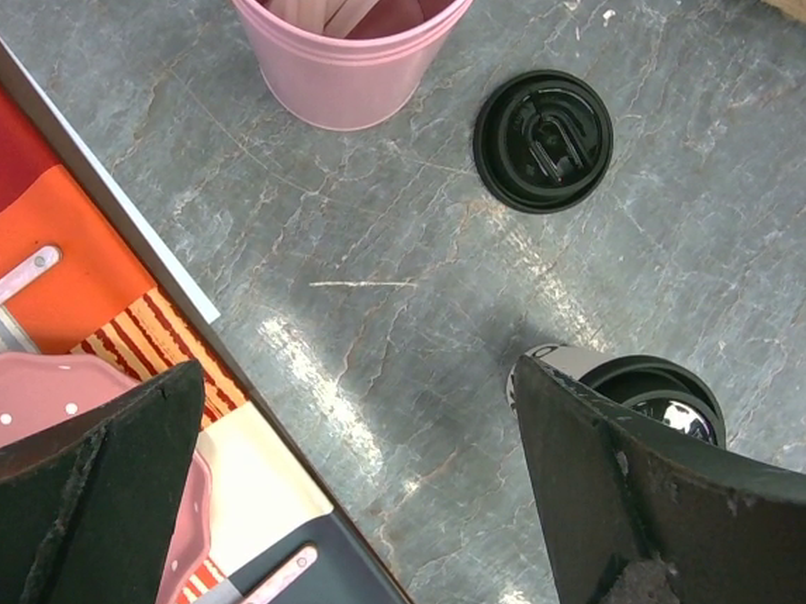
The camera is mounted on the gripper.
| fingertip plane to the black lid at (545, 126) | 21.5 cm |
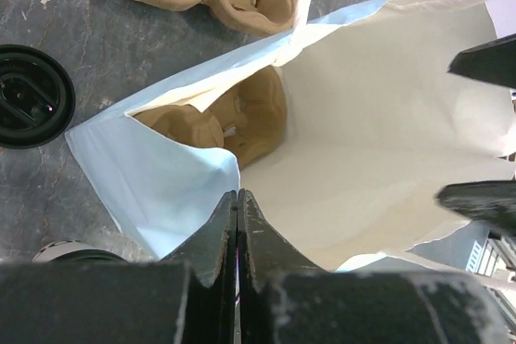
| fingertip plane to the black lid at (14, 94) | 14.5 cm |
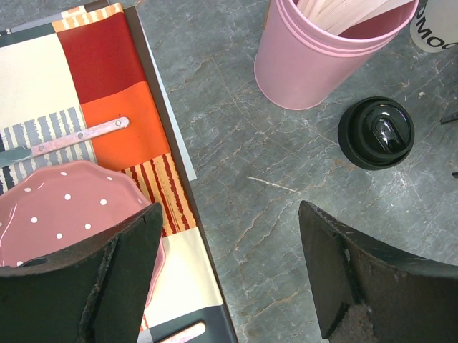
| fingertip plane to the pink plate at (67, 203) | 9.5 cm |
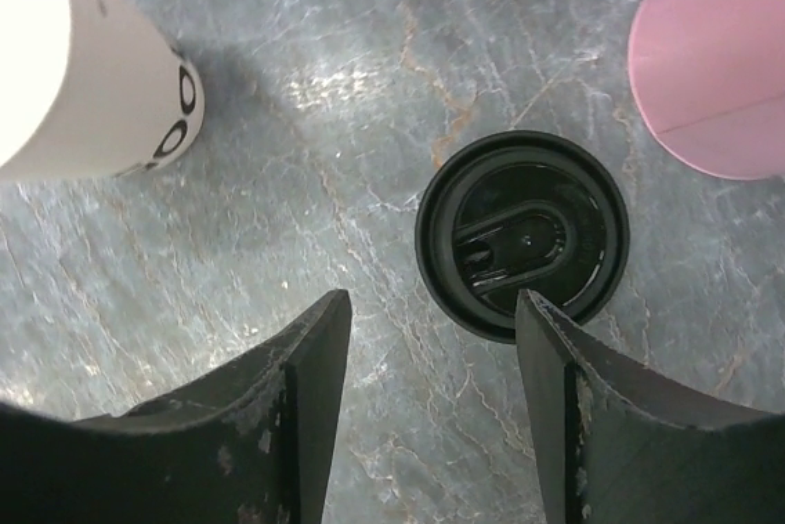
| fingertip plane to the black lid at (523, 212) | 6.4 cm |
